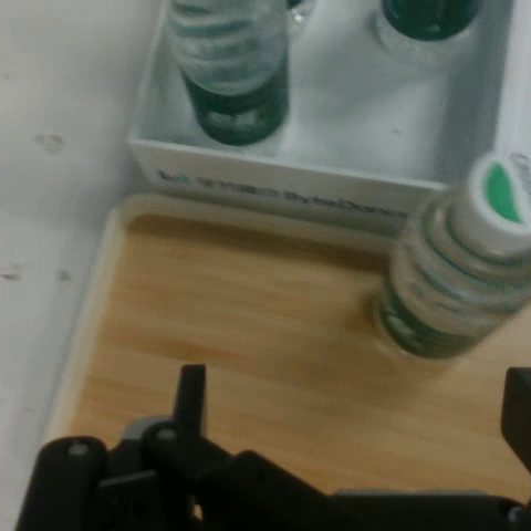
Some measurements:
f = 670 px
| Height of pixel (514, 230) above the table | 17 centimeters |
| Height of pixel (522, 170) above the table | 17 centimeters |
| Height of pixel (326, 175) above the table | 7 centimeters |
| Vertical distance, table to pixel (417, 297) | 10 centimeters |
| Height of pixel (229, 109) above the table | 8 centimeters |
